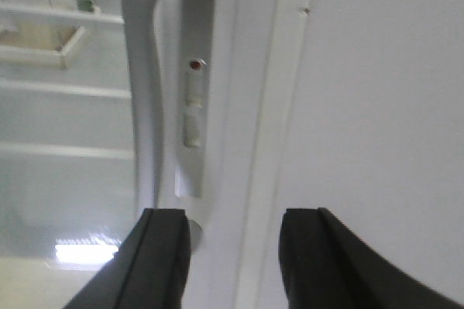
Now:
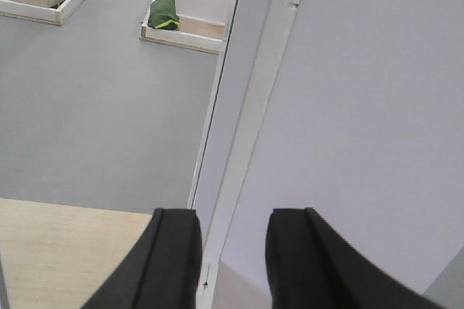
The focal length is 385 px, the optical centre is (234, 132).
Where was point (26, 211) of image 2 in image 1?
[39, 265]
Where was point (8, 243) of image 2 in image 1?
[21, 302]
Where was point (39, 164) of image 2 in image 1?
[50, 212]
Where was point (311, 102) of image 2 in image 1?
[335, 124]
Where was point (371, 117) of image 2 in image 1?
[410, 134]
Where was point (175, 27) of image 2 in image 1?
hidden
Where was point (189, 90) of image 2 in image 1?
hidden
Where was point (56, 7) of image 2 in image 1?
[60, 49]
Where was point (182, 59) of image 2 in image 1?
hidden
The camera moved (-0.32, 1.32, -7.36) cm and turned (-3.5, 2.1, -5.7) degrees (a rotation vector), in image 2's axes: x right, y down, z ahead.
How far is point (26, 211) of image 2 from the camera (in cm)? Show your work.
Match in image 1: (39, 265)
Lens distortion: small
Corrected for the turn = (39, 265) rotated by (3.5, -2.1, 5.7) degrees = (13, 221)
Parallax in x = 13 - 26 = -13 px
Pixels from centre = 13 - 234 = -221 px
Depth = (focal length * move right - pixels from centre * move ahead) / parallax = (385 * (-0.32) - (-221) * (-7.36)) / (-13) = (-123.2 - 1626.56) / (-13) = -1749.76 / (-13) = 134.6 cm
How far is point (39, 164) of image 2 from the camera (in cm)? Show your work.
Match in image 1: (50, 212)
Lens distortion: small
Corrected for the turn = (50, 212) rotated by (3.5, -2.1, 5.7) degrees = (28, 170)
Parallax in x = 28 - 39 = -11 px
Pixels from centre = 28 - 234 = -206 px
Depth = (focal length * move right - pixels from centre * move ahead) / parallax = (385 * (-0.32) - (-206) * (-7.36)) / (-11) = (-123.2 - 1516.16) / (-11) = -1639.36 / (-11) = 149.0 cm
